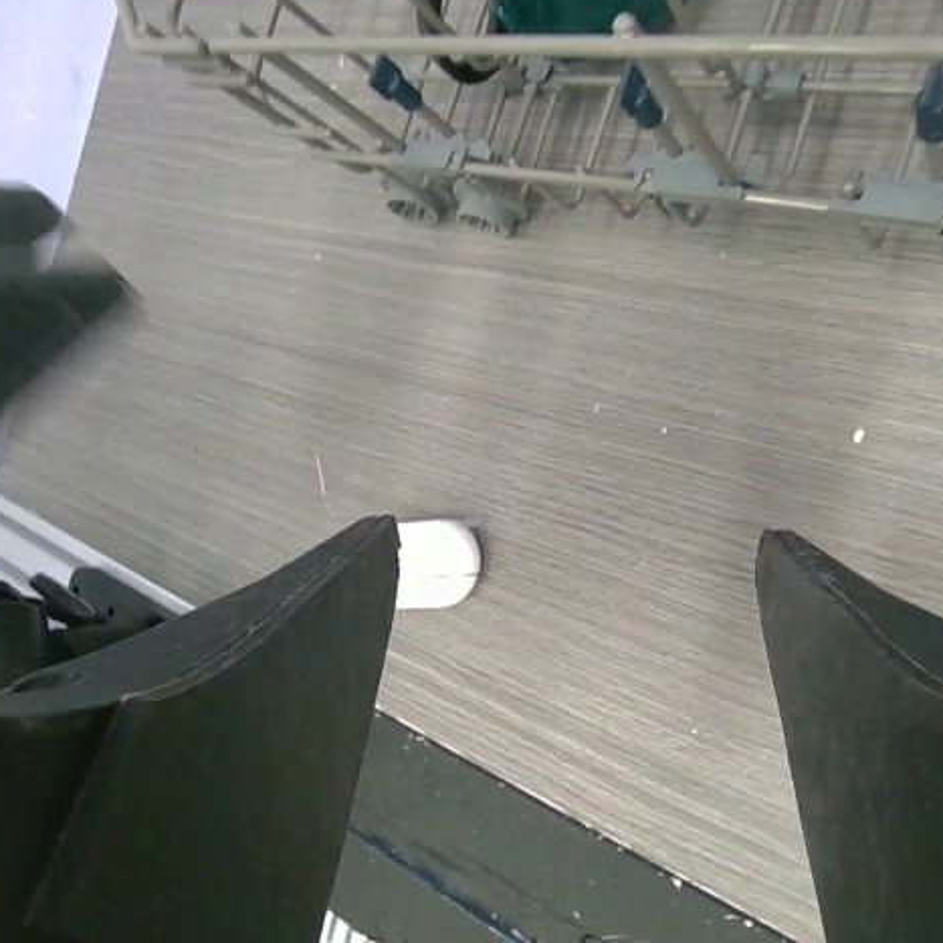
Q1. Fingertips to the rack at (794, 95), what's the distance? Roughly is fine.
A1. Approx. 22 centimeters

